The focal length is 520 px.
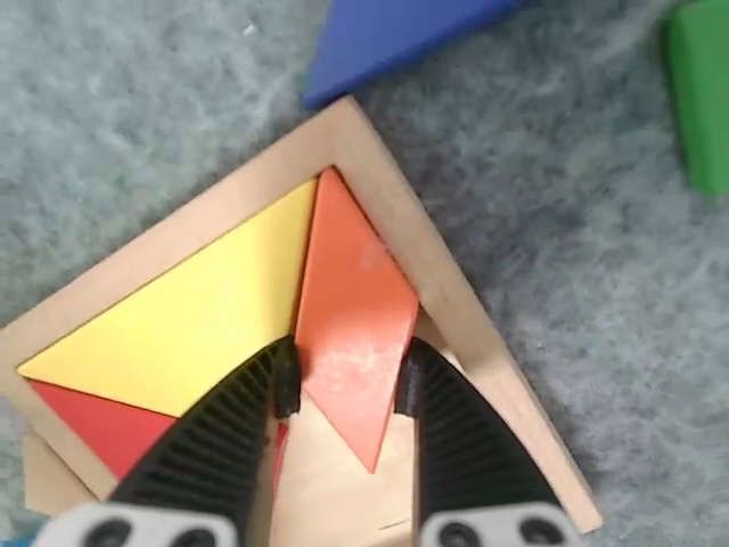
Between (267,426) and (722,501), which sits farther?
(722,501)

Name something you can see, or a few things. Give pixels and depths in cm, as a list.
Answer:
- tray (456, 286): 11.9 cm
- yellow triangle (195, 320): 13.4 cm

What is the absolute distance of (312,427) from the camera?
0.482 ft

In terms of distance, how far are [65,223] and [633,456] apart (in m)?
0.164

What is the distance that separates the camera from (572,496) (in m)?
0.135

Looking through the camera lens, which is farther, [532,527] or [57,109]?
[57,109]

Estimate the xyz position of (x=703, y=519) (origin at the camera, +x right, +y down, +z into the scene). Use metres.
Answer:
(0.093, 0.068, 0.138)

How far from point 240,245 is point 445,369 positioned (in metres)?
0.056

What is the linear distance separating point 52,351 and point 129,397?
0.024m

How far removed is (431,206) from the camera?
0.122 metres

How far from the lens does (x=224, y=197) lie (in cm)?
12.0

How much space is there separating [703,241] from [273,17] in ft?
0.345

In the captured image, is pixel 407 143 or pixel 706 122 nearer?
pixel 706 122

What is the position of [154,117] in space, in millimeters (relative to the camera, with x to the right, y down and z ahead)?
(-50, -36, 126)

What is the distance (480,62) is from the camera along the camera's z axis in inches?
4.30

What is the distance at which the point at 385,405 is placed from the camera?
125 mm

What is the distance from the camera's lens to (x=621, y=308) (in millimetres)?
124

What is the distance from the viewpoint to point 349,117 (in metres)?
0.110
